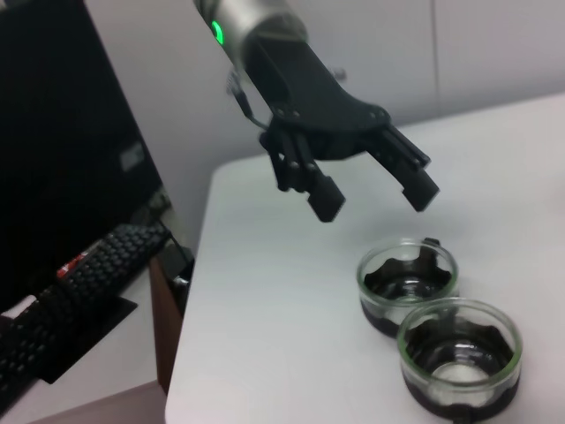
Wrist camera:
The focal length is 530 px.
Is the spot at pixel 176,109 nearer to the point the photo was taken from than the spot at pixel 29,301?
Yes.

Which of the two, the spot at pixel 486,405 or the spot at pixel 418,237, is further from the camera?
The spot at pixel 418,237.

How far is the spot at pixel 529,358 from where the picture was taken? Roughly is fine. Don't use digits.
Three hundred sixty-nine millimetres.

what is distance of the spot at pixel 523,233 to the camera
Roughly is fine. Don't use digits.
Four hundred seventy-seven millimetres.

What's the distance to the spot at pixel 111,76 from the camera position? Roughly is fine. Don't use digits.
Seven hundred ninety millimetres.

